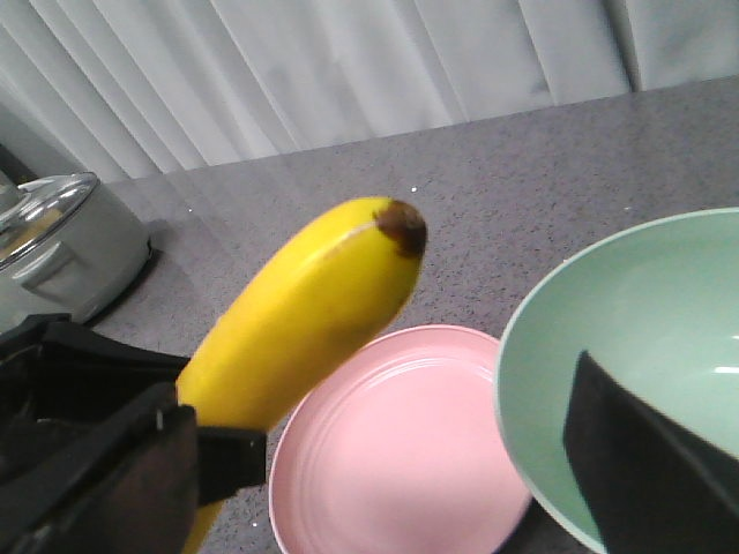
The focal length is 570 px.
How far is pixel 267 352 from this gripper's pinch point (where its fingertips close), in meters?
0.05

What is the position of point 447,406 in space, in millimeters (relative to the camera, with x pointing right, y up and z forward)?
(59, -103, 410)

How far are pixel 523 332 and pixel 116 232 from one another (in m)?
0.67

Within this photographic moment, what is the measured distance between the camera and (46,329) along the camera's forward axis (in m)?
0.23

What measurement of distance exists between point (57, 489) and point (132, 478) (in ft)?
0.05

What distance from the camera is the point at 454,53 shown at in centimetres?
67.9

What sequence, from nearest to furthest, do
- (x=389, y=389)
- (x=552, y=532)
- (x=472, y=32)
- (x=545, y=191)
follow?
(x=552, y=532)
(x=389, y=389)
(x=545, y=191)
(x=472, y=32)

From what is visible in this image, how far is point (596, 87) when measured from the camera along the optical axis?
2.083 feet

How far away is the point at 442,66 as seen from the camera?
70.0cm

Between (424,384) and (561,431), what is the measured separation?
5.41 inches

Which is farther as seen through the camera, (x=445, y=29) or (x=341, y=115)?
(x=341, y=115)

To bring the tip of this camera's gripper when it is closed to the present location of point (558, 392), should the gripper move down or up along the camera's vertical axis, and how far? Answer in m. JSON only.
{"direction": "down", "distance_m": 0.041}

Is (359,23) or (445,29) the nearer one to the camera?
(445,29)

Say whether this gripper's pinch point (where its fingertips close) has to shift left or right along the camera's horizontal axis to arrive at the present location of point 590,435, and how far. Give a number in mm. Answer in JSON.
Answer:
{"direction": "right", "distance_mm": 38}

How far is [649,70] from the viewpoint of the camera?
59.9cm

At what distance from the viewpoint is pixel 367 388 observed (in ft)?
1.49

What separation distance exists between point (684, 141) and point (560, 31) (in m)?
0.18

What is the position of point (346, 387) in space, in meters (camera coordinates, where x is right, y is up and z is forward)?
(-0.015, -0.100, 0.458)

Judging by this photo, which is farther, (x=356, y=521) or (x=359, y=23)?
(x=359, y=23)

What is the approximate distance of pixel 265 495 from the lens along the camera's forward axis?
43.4 centimetres

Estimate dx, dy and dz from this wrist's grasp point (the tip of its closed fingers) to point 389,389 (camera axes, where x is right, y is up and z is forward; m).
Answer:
(0.016, -0.067, 0.330)

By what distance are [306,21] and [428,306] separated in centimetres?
44.7

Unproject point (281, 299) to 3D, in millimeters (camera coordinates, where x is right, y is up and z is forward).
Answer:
(-23, -10, 153)

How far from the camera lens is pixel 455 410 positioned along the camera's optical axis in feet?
1.32

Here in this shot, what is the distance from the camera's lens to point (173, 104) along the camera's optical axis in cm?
102.1

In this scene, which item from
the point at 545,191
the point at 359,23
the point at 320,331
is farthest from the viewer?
the point at 359,23

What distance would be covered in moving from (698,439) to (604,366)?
276 millimetres
